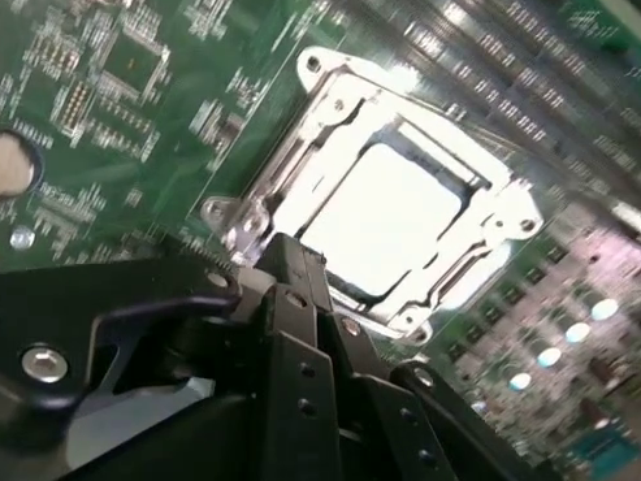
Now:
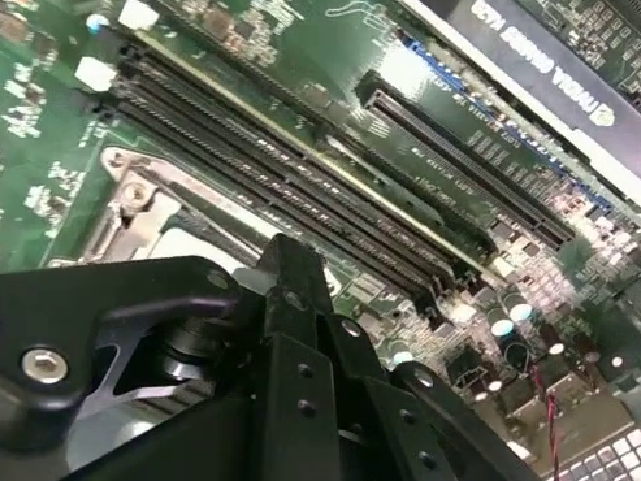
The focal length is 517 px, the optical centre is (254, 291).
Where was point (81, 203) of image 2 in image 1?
[258, 123]
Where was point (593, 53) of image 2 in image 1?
out of view
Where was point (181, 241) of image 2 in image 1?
[382, 163]
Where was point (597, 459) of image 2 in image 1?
out of view
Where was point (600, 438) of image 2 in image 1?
out of view
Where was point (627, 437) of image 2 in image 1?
out of view
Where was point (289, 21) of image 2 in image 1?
out of view
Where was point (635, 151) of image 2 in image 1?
out of view
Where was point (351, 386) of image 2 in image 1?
on the gripper
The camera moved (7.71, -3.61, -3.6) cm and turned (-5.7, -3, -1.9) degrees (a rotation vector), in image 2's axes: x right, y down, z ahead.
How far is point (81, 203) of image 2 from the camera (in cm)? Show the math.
Same point in image 1: (258, 123)
Lens distortion: small
With the camera's turn undone = (258, 123) rotated by (5.7, 3, 1.9) degrees = (292, 64)
Disparity in x = 292 − 81 = 211 px
Pixels from centre = 292 − 254 = 38 px
Depth = (focal length × move right − pixels from centre × move ahead) ÷ disparity = (517 × 7.71 − 38 × (-3.6)) ÷ 211 = (3986.07 − (-136.8)) ÷ 211 = 4122.87 ÷ 211 = 19.5 cm
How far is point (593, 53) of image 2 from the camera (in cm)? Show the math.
Same point in image 1: out of view, so can't triangulate
Depth ≈ 15.3 cm
